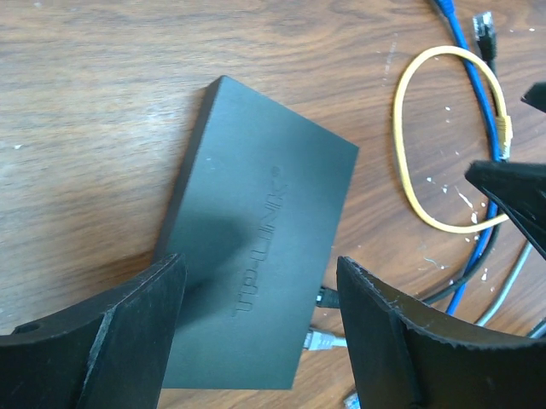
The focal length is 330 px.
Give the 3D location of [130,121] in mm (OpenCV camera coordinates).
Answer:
(-75, -44, 169)

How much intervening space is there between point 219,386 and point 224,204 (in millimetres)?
99

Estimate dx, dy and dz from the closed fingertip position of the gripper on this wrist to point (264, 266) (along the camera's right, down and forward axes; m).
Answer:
(0.000, 0.009, 0.038)

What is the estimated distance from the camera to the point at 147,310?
10.3cm

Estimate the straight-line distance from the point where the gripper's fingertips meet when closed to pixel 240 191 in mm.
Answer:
44

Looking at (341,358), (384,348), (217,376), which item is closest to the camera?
(384,348)

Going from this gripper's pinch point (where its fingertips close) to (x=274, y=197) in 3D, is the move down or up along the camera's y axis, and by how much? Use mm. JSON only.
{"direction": "up", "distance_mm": 30}

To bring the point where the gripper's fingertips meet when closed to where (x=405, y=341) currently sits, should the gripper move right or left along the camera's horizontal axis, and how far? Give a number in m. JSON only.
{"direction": "right", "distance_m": 0.036}

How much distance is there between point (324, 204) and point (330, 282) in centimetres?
7.0

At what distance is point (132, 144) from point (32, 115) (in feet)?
0.141

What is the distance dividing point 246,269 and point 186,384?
6.6 centimetres

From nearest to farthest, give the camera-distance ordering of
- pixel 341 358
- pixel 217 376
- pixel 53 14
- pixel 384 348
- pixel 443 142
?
pixel 384 348 → pixel 53 14 → pixel 217 376 → pixel 341 358 → pixel 443 142

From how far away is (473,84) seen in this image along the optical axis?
31.2 cm

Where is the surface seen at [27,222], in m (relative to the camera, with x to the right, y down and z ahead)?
(-0.115, 0.007, 0.150)

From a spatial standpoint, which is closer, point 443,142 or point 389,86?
point 389,86

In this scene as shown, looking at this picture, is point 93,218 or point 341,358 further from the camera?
point 341,358

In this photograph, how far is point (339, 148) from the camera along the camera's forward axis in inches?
8.14

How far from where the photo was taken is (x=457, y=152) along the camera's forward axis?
0.310 m

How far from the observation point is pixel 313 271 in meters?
0.204

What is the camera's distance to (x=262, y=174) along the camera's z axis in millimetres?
181

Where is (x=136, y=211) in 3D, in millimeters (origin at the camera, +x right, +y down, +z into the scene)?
(-74, 2, 173)

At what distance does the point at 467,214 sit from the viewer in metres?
0.326

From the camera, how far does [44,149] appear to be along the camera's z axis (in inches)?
5.95

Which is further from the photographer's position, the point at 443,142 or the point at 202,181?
the point at 443,142

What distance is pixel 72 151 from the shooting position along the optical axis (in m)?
0.157

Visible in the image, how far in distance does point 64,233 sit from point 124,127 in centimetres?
5.9

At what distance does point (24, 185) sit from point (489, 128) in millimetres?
380
